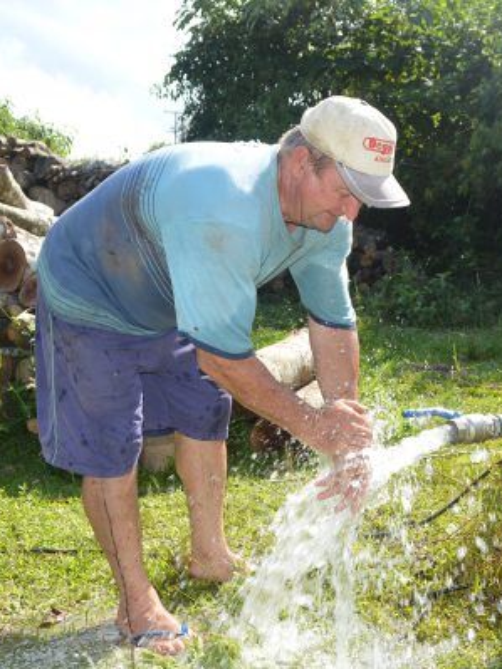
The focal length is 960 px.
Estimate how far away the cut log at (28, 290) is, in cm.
513.3
